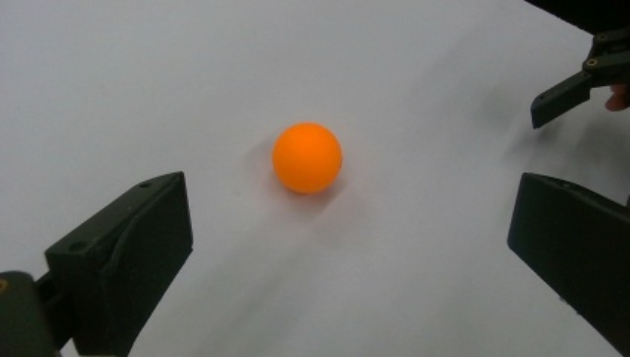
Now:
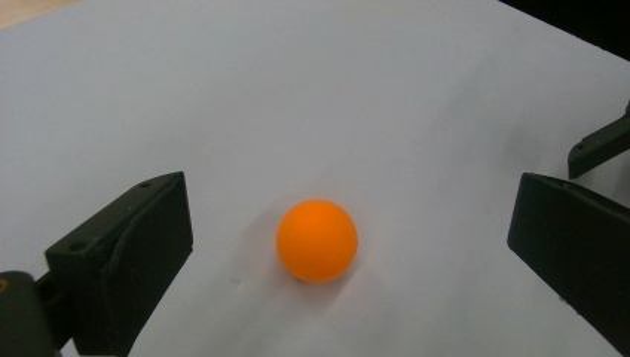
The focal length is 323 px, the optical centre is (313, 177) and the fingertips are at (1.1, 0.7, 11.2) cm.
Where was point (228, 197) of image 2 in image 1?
[230, 129]
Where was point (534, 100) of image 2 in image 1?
[511, 67]
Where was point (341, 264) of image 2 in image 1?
[326, 176]
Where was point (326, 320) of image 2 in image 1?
[313, 227]
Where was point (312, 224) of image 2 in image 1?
[303, 139]
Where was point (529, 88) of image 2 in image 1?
[508, 57]
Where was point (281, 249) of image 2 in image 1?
[276, 162]
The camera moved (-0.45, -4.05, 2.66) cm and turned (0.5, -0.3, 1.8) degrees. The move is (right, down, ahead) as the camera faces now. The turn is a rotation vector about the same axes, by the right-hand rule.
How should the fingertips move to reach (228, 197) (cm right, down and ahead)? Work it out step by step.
Same point in image 1: (230, 129)
Lens distortion: small
Without the rotation = (230, 129) rotated by (-0.5, 0.3, -1.8) degrees = (230, 135)
Shift in y = 135 - 197 = -62 px
Pixels from centre = 135 - 177 = -42 px
Depth = (focal length * move down - pixels from centre * move ahead) / shift = (323 * (-4.05) - (-42) * 2.66) / (-62) = (-1308.15 - (-111.72)) / (-62) = -1196.43 / (-62) = 19.3 cm
Right of the camera = (x - centre x) * depth / focal length = (228 - 313) * 19.3 / 323 = -5.1 cm
Down from the camera = (y - centre y) * depth / focal length = (197 - 177) * 19.3 / 323 = 1.2 cm
From the fingertips = (right, down, depth) - fingertips = (-5.1, 1.2, 19.3) - (1.1, 0.7, 11.2) = (-6.2, 0.5, 8.1) cm
Is that point where the fingertips would close? no
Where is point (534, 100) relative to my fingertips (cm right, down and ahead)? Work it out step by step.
Same point in image 1: (511, 67)
Lens distortion: small
Without the rotation = (511, 67) rotated by (-0.5, 0.3, -1.8) degrees = (509, 64)
Shift in y = 64 - 100 = -36 px
Pixels from centre = 64 - 177 = -113 px
Depth = (focal length * move down - pixels from centre * move ahead) / shift = (323 * (-4.05) - (-113) * 2.66) / (-36) = (-1308.15 - (-300.58)) / (-36) = -1007.57 / (-36) = 28.0 cm
Right of the camera: about 19.3 cm
Down from the camera: about -6.8 cm
From the fingertips = (right, down, depth) - fingertips = (19.3, -6.8, 28.0) - (1.1, 0.7, 11.2) = (18.2, -7.5, 16.8) cm
Is that point where the fingertips would close? no
